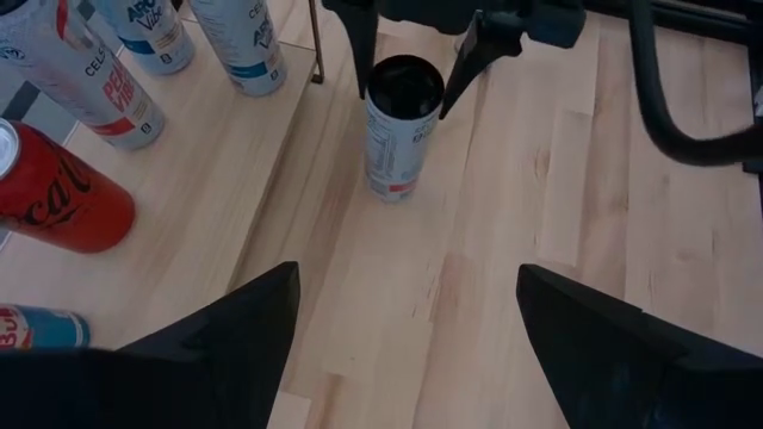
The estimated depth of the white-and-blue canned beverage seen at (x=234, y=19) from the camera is 29.6 centimetres.
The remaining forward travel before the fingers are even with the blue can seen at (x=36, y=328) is 12.1 centimetres.
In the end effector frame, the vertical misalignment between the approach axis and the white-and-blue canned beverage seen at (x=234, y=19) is 9.9 centimetres up.
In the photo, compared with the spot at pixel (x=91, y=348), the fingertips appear higher.
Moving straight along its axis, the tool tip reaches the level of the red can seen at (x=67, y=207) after 15.4 centimetres.
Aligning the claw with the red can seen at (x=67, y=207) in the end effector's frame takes 23.1 centimetres to the left and 2.8 centimetres down.
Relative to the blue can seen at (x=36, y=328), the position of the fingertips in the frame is higher.
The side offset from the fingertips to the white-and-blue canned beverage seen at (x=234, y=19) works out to 12.7 centimetres to the left.
